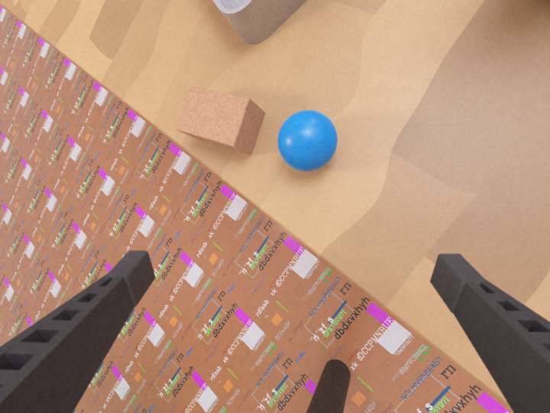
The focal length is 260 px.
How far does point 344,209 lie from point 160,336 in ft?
4.317

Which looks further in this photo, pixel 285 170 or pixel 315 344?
pixel 315 344

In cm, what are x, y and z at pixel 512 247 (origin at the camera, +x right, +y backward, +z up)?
(14.3, -15.6, -2.5)

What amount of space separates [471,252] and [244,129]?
17.9 centimetres

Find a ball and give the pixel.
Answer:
(307,141)

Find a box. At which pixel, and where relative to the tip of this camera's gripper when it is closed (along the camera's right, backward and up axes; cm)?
(221, 119), offset (-4.7, -11.4, 9.0)

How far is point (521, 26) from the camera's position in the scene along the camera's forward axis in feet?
0.524

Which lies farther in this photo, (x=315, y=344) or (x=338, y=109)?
(x=315, y=344)

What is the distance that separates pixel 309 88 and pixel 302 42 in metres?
0.041

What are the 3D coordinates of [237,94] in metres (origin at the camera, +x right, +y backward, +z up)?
(-0.035, -0.238, 0.103)

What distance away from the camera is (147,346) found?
123.3 centimetres

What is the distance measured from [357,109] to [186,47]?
0.628 feet

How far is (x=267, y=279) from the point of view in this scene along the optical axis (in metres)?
1.012

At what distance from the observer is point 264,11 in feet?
0.671

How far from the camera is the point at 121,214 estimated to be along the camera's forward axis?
4.433ft

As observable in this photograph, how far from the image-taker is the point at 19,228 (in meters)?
1.722

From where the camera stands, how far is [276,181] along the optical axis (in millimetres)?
218

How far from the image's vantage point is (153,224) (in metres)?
1.260

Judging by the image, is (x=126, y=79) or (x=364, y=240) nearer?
(x=364, y=240)
